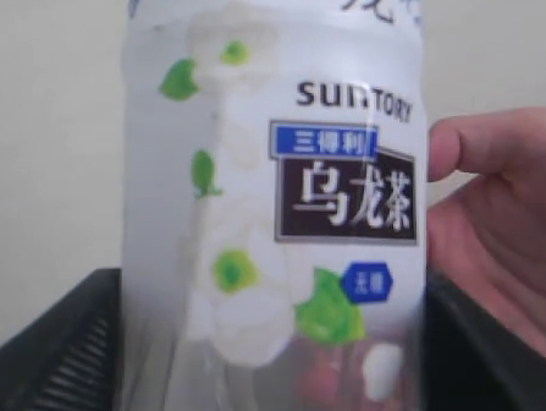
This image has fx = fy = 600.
> Point [487, 354] is less than 4 centimetres from camera, true?
Nope
> I'd like the distance from the camera to point [321, 132]. In centimetres, please. No need to be exact. Don't use digits.
Nine centimetres
> Please tell me the depth of point [367, 240] as seen from the camera. In centimetres, please. No need to be exact. Don't use digits.
Ten centimetres
> Find the real distance, not the image one, between point [487, 354] and point [502, 113]. In centimetres, please. No need to be exact. Don't use digits.
Fourteen centimetres
> Find the distance between point [139, 6] and the camera. In centimetres, please. No need to be exact. Don't use digits.
Ten centimetres
> Which one is closer to the lens, point [364, 208] or point [502, 113], in this image?
Point [364, 208]
> the camera and point [265, 400] less than 20 centimetres apart?
Yep
> Tell me how far it is between point [265, 400] and point [364, 208]. In centimetres, please. No need to be exact. Don't use digits.
Three centimetres
